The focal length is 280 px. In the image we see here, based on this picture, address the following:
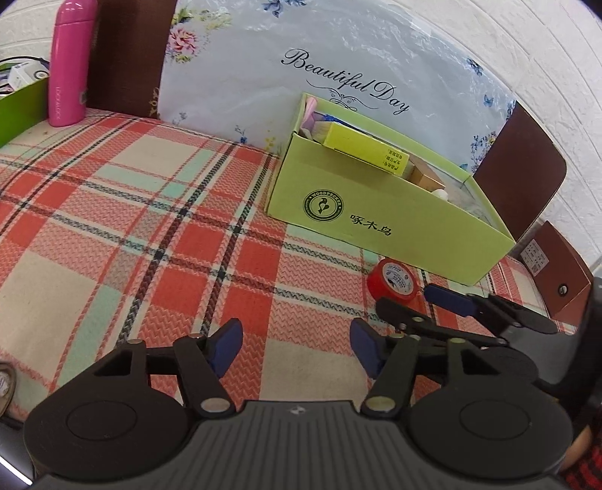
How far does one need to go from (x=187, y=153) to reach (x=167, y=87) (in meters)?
0.124

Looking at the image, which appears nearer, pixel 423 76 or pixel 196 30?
pixel 196 30

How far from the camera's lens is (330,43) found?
26.5cm

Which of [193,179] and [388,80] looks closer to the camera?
[193,179]

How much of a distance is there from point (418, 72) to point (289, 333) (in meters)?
0.341

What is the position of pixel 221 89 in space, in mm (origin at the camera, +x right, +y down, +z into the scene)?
(-100, -218, 312)

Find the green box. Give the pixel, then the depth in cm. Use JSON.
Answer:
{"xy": [376, 222], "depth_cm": 25.7}

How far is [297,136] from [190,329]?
160mm

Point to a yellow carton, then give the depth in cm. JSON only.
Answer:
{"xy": [363, 149], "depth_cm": 19.3}

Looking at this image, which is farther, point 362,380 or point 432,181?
point 432,181

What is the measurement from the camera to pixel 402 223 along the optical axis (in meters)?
0.254

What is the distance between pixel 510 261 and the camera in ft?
1.404

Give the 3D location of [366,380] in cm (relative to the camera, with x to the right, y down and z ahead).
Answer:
(5.1, 9.2, 18.6)

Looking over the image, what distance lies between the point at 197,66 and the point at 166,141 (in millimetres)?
109

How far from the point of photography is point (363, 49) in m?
0.266

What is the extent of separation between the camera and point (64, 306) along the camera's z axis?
0.136m

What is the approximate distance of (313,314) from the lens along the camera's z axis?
210 millimetres

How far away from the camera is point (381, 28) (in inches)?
9.61

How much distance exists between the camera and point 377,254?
28.8 centimetres
